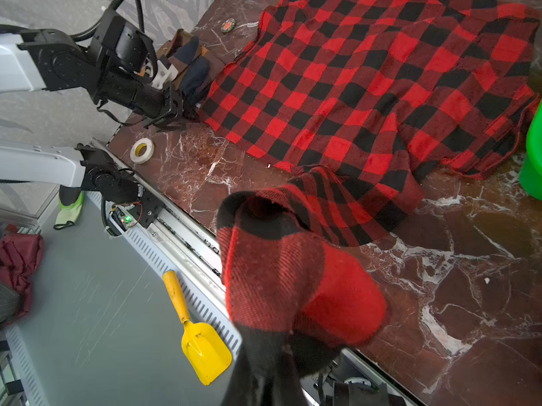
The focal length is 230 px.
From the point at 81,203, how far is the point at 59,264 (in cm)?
16.1

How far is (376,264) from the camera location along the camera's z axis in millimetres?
376

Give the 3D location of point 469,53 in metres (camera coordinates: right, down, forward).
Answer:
(0.360, -0.254, 0.435)

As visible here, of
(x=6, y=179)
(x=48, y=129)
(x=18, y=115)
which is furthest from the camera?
(x=48, y=129)

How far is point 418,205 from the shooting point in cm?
38.7

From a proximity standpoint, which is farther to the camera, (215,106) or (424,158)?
(215,106)

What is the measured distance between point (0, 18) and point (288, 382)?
0.853 meters

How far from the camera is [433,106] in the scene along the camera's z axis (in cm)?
41.3

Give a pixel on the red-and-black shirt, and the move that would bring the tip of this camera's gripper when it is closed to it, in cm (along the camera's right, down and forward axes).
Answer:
(359, 88), offset (18.4, -26.8, 37.9)

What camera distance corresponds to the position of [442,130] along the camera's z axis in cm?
39.8

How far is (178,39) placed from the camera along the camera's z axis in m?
0.678

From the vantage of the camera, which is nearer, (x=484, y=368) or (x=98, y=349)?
(x=484, y=368)

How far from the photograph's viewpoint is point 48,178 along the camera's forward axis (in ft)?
1.288

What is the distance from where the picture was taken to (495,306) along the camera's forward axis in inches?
12.60

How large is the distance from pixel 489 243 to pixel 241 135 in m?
0.477

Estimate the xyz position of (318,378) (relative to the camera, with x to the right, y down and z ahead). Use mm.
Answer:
(69, 243, 340)

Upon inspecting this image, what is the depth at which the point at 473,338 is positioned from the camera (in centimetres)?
31.5

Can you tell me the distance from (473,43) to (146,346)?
0.817 metres
